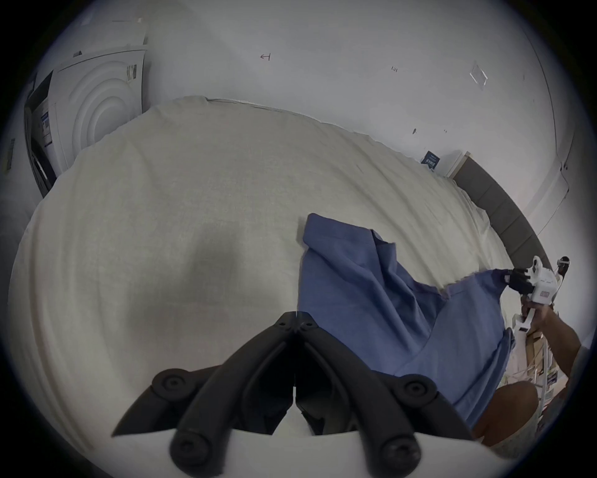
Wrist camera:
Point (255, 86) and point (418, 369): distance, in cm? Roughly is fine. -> 108cm
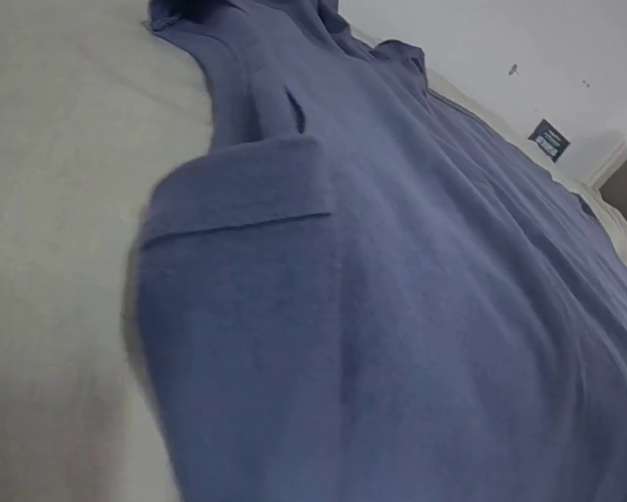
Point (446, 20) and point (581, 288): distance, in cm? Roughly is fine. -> 119cm
